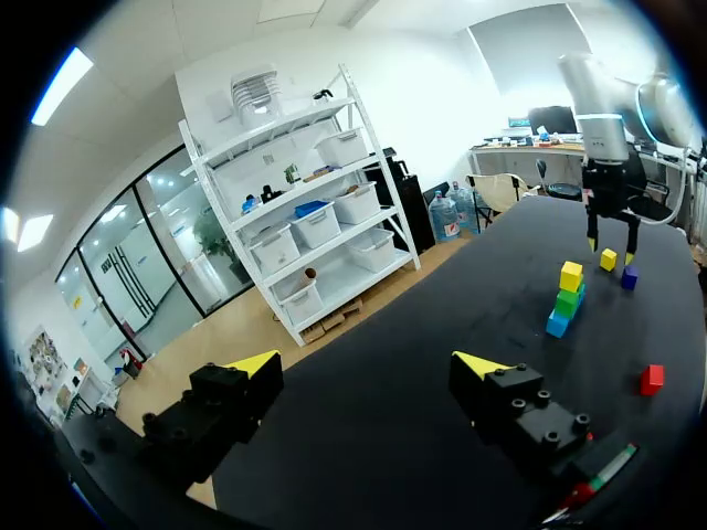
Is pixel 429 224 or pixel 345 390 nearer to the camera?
pixel 345 390

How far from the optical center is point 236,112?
1.11 m

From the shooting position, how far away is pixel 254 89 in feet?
3.26

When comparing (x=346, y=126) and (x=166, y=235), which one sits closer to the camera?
(x=346, y=126)

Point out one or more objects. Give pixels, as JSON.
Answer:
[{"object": "red cube", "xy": [652, 379]}, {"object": "pyramid", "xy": [566, 299]}]

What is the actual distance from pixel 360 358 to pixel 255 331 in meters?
1.83

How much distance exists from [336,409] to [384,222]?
1.73 meters

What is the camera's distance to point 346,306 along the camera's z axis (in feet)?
5.50

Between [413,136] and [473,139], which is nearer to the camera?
[413,136]

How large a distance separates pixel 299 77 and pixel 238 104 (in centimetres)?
71.5

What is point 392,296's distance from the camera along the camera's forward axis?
1.69 metres

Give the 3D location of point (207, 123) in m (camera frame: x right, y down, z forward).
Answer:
(-1.184, -1.106, 1.186)

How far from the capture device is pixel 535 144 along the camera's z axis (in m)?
1.57

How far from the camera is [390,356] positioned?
359 millimetres

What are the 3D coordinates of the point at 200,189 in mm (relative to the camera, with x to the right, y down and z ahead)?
(-1931, -950, 2123)

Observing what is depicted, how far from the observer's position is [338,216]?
1.69m

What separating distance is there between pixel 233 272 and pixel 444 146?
115.90 inches

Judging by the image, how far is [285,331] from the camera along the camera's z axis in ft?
5.76
